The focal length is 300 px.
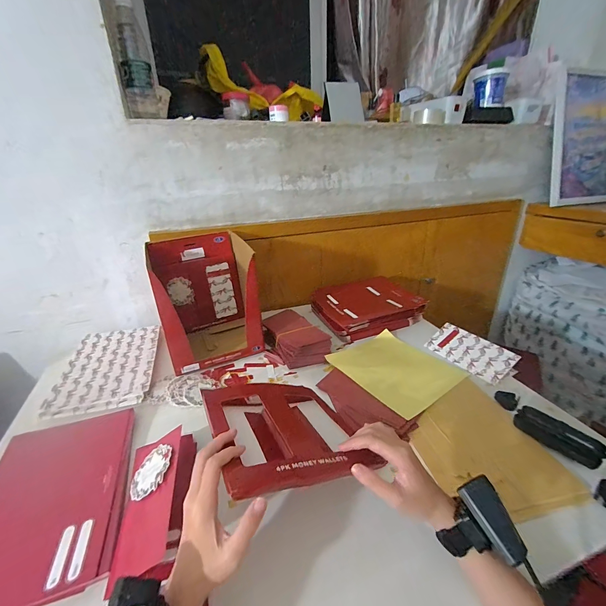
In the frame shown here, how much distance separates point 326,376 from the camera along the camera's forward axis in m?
0.624

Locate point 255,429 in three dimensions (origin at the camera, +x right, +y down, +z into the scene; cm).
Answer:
(-6.6, 17.5, 41.9)

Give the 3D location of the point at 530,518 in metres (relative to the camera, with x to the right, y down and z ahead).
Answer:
(0.296, 0.281, 0.394)

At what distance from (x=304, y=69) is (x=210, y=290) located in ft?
3.679

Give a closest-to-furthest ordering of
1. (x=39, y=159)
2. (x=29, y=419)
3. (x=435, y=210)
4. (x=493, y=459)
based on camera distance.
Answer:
(x=493, y=459), (x=29, y=419), (x=39, y=159), (x=435, y=210)

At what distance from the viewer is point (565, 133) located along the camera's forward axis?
1.107 meters

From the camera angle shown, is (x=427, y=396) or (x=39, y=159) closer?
(x=427, y=396)

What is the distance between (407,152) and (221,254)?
0.627 meters

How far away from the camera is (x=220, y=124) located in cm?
72.8

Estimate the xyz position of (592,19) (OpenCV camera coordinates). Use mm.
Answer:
(919, -900, 961)

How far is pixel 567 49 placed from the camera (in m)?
1.064

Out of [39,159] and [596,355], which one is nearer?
[39,159]

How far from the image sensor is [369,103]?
1253mm

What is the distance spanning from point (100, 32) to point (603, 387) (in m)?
1.785

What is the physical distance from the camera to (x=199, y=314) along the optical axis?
0.790 metres

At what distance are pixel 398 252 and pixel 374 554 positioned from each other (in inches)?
34.21

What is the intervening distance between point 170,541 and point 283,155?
81.5cm

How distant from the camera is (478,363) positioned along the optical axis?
0.653 metres

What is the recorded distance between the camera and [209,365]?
66.7 centimetres

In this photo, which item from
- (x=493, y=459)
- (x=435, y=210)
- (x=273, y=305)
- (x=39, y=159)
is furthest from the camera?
(x=435, y=210)

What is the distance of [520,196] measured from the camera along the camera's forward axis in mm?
1174

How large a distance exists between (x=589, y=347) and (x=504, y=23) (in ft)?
4.516
